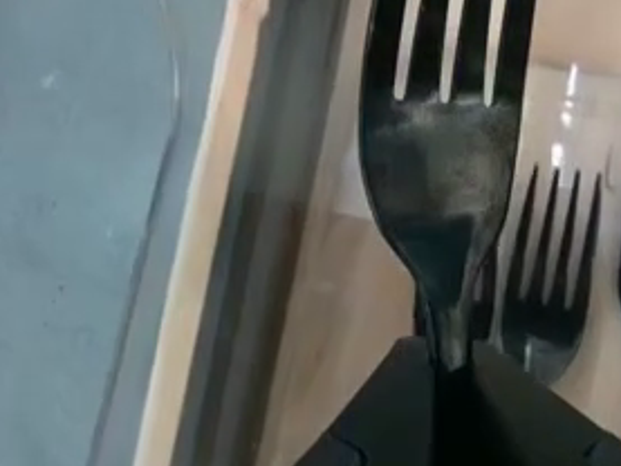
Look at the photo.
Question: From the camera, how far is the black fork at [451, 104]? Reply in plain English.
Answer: Its depth is about 9.4 centimetres.

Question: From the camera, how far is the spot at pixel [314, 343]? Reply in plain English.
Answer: Its depth is about 22.6 centimetres.

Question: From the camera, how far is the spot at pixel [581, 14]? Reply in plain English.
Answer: Its depth is about 20.8 centimetres.

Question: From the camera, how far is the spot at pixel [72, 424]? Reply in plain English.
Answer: Its depth is about 126.8 centimetres.

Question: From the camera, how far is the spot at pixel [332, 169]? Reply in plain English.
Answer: Its depth is about 22.8 centimetres.

